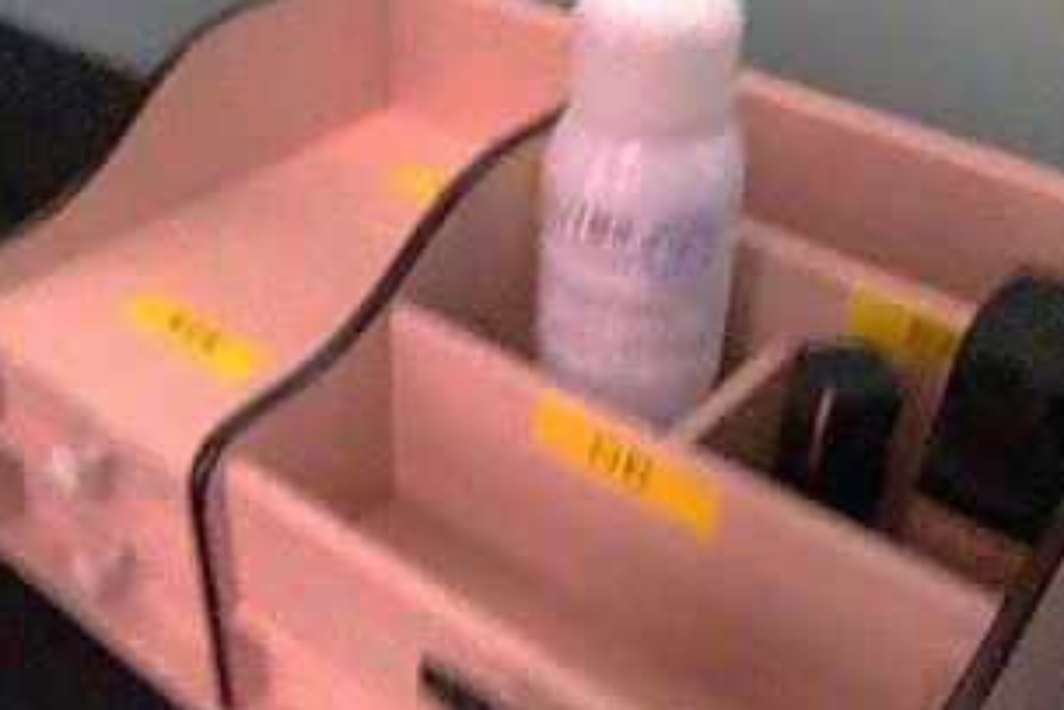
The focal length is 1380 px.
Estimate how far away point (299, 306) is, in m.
0.383
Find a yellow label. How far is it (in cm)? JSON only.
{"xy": [593, 445], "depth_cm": 31.2}
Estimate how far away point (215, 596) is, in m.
0.335
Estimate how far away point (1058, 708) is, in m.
0.349
